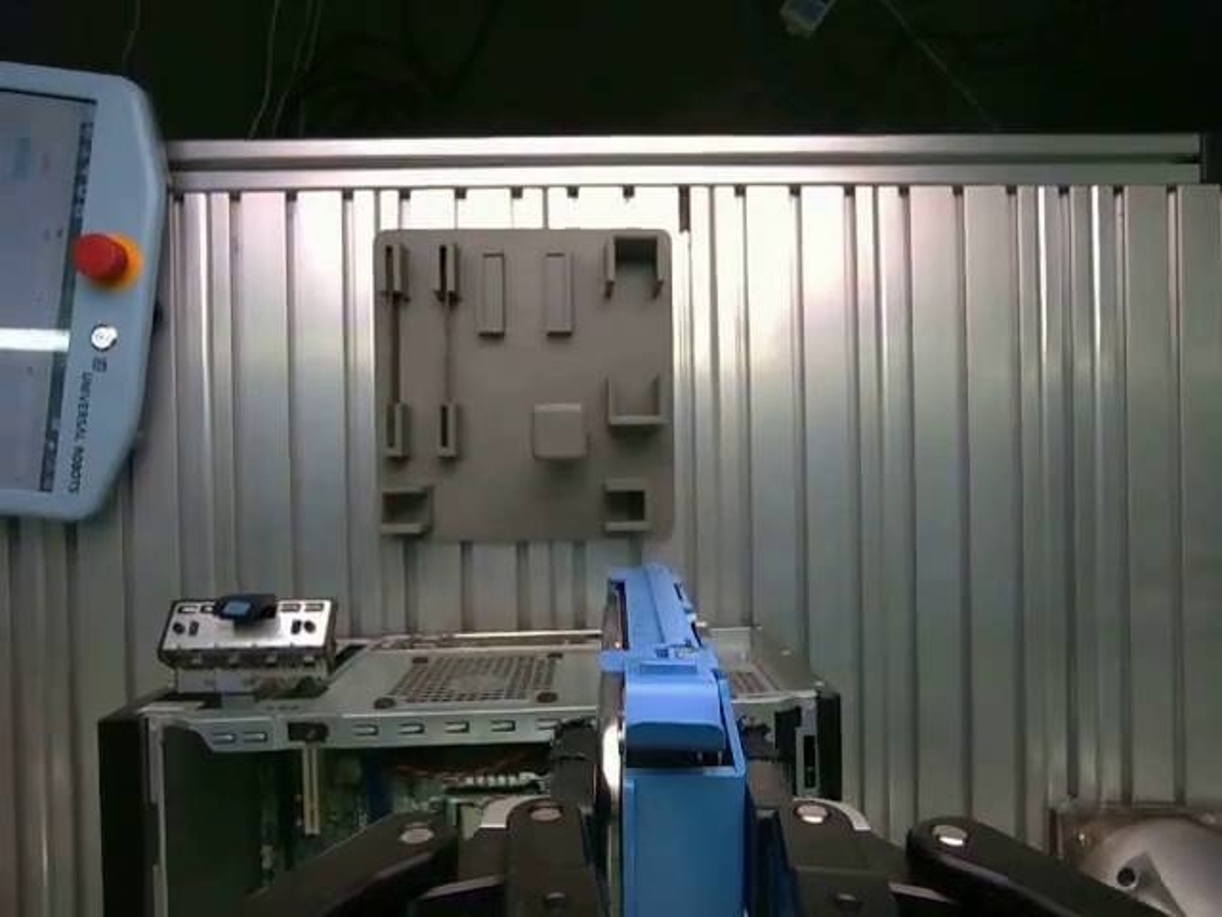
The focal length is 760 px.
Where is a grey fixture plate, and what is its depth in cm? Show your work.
Pixel: (526, 383)
Edges: (526, 230), (526, 543)
Apparent size = 543 - 230 = 313 px
True size ≈ 22.0 cm
Distance from the camera = focal length × true size / apparent size = 760 × 22.0 / 313 = 53.4 cm
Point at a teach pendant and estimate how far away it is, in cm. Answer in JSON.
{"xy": [58, 285], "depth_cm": 49.5}
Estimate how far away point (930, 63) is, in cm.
137.0
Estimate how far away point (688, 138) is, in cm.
54.0
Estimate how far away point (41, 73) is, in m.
0.49
